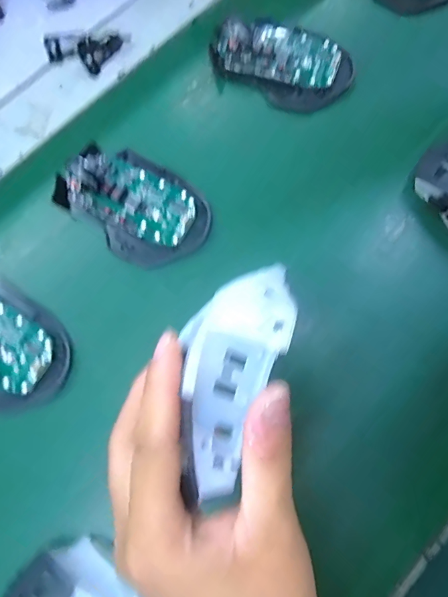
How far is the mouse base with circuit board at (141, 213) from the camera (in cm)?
29.8
